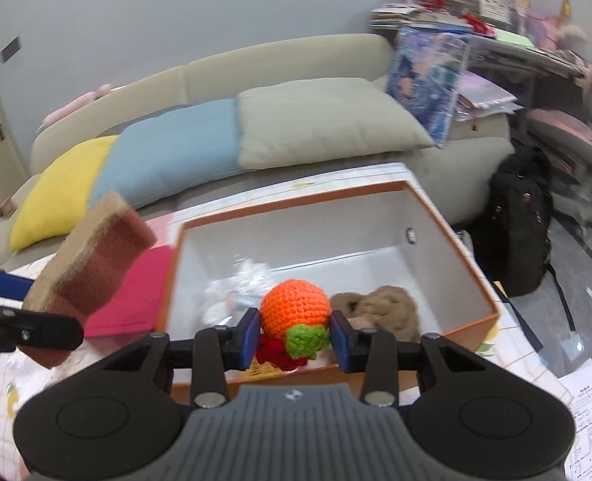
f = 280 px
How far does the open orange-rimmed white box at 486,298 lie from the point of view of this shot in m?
0.205 m
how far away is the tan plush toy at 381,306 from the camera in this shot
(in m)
0.275 m
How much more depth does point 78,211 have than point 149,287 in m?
0.305 m
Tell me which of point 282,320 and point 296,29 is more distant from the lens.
Point 296,29
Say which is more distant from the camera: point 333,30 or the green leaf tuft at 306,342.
Point 333,30
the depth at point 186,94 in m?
1.059 m
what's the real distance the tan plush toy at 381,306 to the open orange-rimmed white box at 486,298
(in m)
0.106 m
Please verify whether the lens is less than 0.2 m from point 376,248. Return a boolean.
False
